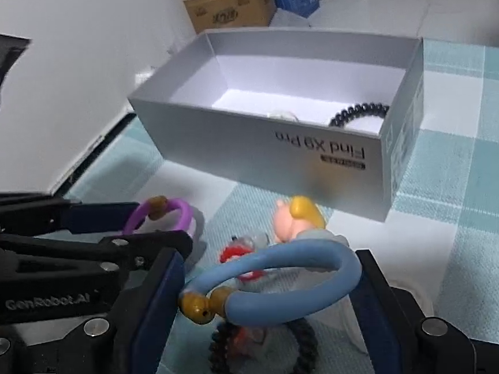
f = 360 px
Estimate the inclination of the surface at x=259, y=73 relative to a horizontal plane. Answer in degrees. 86
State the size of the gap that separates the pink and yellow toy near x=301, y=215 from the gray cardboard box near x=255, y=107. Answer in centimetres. 1.1
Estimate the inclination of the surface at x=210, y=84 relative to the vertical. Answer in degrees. 3
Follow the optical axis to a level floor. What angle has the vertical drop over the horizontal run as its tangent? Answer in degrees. 45
